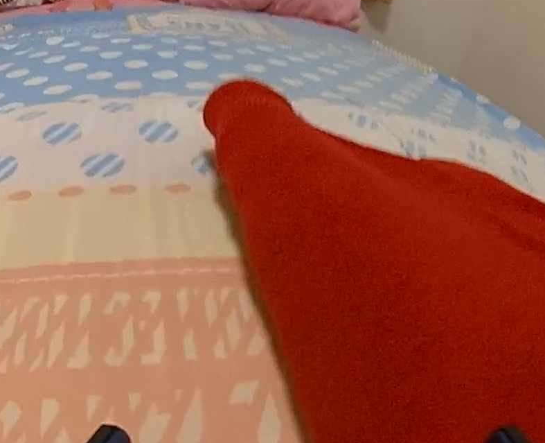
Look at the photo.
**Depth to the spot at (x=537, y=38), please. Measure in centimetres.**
Depth: 137.8 cm.

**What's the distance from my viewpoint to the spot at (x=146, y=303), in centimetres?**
The camera is 16.9 cm from the spot at (x=146, y=303).

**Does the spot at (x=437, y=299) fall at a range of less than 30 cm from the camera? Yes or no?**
yes

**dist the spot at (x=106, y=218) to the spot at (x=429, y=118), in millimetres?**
Approximately 403 mm.

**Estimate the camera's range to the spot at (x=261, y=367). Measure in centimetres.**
About 15.1 cm from the camera.

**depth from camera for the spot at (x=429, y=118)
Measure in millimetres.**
It's roughly 480 mm from the lens.

